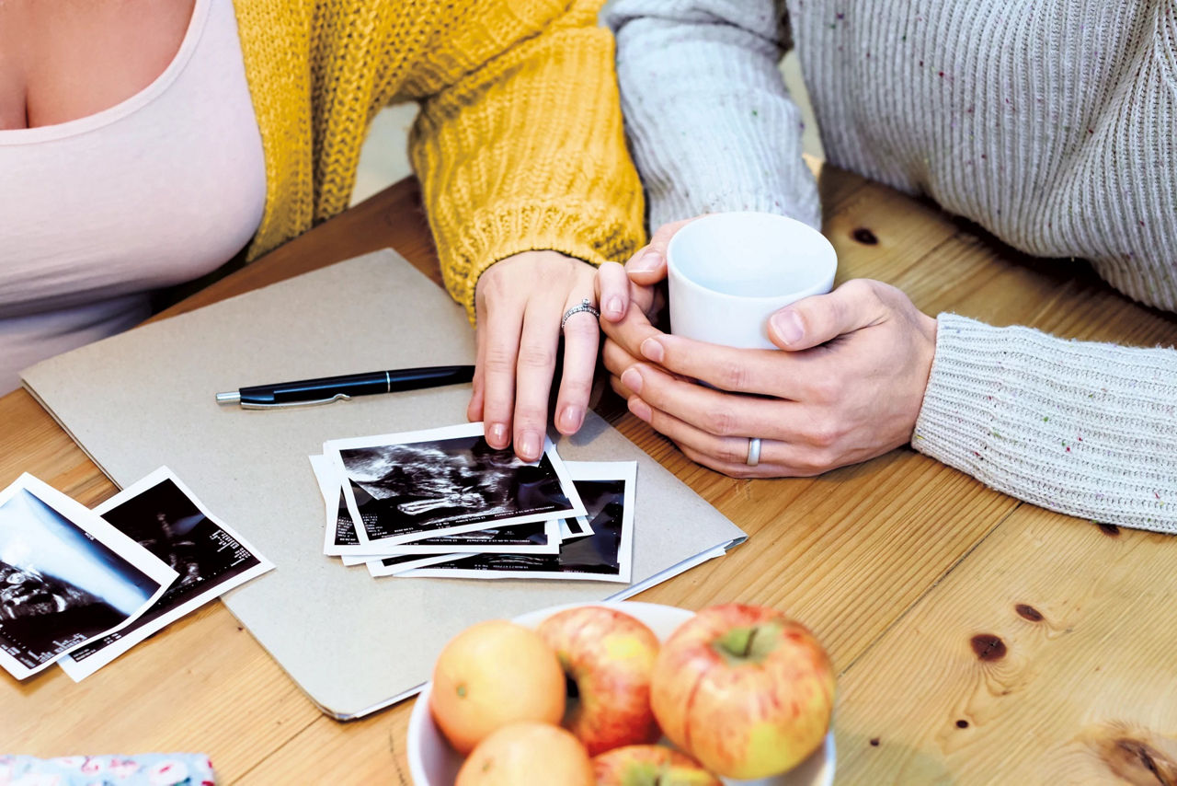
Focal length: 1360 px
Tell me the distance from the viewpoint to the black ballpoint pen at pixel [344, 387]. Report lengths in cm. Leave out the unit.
74.4
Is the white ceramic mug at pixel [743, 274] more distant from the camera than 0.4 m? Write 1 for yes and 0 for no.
1
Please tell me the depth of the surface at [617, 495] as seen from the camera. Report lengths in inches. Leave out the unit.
27.4
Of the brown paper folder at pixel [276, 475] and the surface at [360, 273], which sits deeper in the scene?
surface at [360, 273]
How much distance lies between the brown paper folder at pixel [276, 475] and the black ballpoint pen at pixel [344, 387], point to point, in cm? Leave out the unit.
6.9
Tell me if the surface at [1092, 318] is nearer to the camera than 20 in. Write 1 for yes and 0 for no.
0
